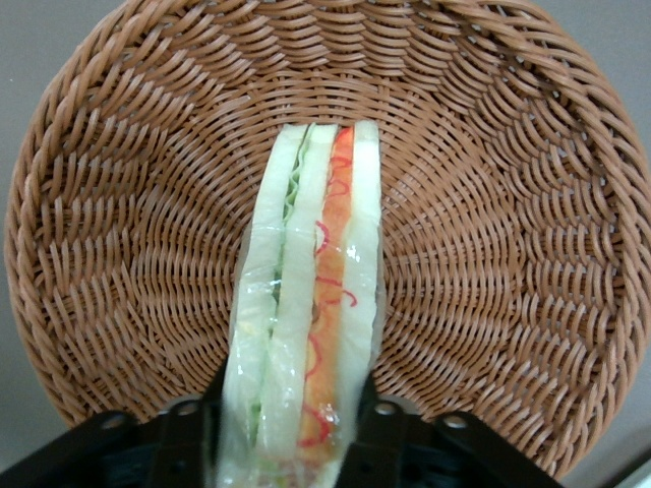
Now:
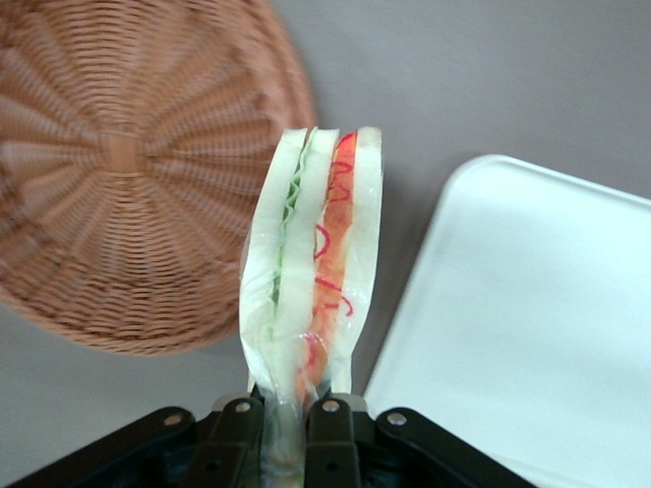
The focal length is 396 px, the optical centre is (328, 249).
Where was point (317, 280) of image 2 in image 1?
moved
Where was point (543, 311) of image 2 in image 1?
out of view
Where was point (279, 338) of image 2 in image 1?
moved
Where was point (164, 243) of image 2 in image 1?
hidden
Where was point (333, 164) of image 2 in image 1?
moved
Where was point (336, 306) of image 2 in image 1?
moved
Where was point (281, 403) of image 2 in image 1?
moved
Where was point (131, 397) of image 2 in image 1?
out of view
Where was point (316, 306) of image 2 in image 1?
moved
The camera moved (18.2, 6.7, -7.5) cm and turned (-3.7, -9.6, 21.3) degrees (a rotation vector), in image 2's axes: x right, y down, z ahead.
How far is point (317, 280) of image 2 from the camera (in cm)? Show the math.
Match in image 1: it moved, so can't triangulate
Estimated depth ≈ 14.2 cm
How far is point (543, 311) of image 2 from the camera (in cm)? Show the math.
Match in image 1: out of view, so can't triangulate
Estimated depth ≈ 30.7 cm
